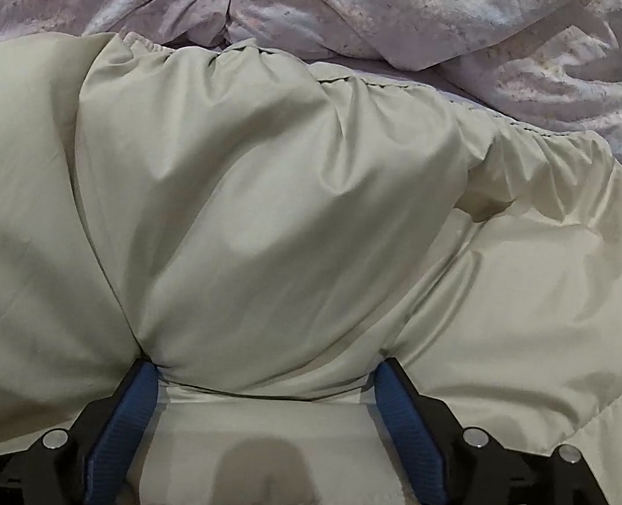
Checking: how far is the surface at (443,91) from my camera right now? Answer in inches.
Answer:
11.9in
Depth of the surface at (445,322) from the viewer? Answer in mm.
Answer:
117mm
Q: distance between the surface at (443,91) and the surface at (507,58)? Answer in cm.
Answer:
8.2cm
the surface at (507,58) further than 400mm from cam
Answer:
No
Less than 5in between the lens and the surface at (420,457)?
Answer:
Yes
